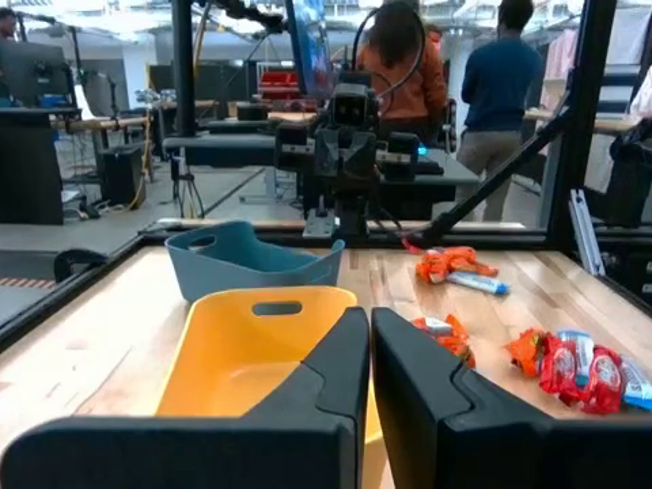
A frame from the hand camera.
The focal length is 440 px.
camera frame is x right, y down, z forward. where is the red candy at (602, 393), in meters? Answer: [0.225, 0.119, 0.361]
